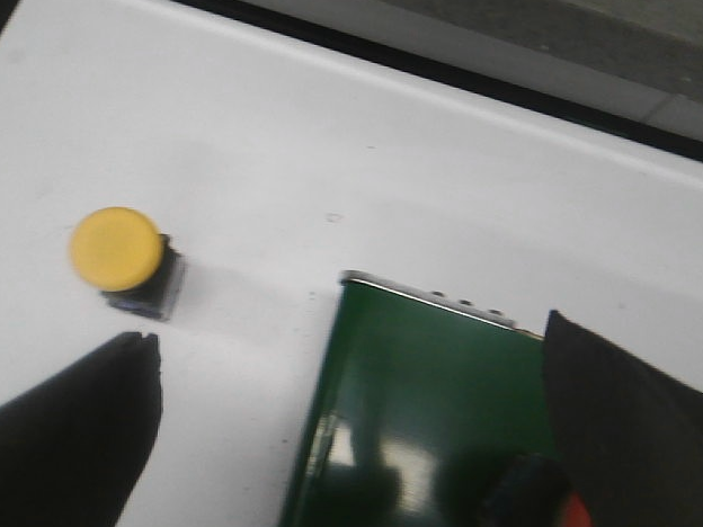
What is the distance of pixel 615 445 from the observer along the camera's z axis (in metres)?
0.091

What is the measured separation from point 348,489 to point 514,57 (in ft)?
0.865

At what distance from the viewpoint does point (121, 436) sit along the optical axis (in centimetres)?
9.7

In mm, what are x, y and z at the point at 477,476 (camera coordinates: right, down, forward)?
(52, 89, 236)

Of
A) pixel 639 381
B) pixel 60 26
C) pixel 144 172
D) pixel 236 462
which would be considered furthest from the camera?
pixel 60 26

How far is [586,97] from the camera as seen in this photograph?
14.25 inches

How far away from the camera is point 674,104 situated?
0.336 meters

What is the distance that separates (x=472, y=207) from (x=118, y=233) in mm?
206

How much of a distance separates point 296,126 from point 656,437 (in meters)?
0.300

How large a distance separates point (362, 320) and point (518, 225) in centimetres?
14.8

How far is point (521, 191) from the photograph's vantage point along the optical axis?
35.3 centimetres

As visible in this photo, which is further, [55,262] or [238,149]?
[238,149]

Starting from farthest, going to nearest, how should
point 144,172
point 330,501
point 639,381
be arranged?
point 144,172, point 330,501, point 639,381

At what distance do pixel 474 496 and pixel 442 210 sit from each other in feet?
0.553

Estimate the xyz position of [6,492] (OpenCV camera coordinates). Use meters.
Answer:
(-0.040, 0.027, 0.066)

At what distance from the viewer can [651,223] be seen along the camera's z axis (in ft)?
1.174

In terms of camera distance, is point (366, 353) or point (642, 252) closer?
point (366, 353)

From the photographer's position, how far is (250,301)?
31.4 centimetres

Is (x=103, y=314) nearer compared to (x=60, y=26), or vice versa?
(x=103, y=314)

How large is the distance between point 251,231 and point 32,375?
0.135 meters

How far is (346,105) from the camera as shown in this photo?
357 mm

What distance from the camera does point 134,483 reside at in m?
0.104

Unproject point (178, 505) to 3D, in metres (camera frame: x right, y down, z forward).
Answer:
(-0.085, 0.119, 0.281)
